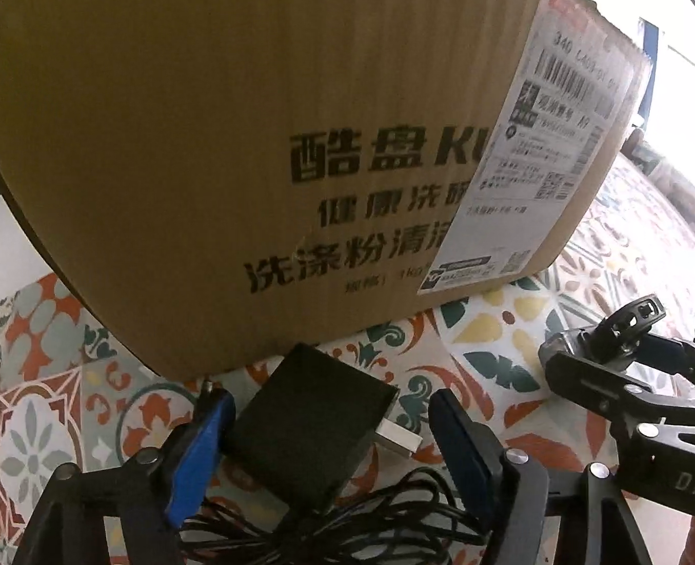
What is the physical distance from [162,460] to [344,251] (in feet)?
0.263

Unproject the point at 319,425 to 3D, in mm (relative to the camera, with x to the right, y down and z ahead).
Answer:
(-9, 46, 93)

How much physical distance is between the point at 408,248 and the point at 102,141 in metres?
0.094

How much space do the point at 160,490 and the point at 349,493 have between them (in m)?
0.073

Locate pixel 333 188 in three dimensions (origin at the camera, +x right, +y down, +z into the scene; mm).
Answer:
(-3, -23, 76)

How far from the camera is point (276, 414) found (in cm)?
9.6

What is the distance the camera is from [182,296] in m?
0.082

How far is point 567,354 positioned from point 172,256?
15.0cm

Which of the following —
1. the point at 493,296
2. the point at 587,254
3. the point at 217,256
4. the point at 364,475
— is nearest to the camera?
the point at 217,256

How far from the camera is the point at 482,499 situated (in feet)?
0.199

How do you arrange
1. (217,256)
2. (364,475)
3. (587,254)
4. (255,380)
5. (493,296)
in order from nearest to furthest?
(217,256) → (364,475) → (255,380) → (493,296) → (587,254)

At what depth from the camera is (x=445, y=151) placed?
78 millimetres

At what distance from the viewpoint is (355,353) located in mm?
141

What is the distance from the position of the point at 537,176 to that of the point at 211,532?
183mm

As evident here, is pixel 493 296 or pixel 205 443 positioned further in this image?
pixel 493 296

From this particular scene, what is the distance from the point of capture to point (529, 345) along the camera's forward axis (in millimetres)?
149

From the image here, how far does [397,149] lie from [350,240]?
31 millimetres

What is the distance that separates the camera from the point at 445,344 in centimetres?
14.7

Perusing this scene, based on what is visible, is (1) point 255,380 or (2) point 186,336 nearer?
(2) point 186,336

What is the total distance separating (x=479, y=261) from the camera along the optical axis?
13.3 cm

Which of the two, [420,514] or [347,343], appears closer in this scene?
[420,514]

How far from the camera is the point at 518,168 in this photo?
0.305ft

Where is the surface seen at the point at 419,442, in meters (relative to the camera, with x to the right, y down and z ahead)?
(0.025, 0.053, 0.095)
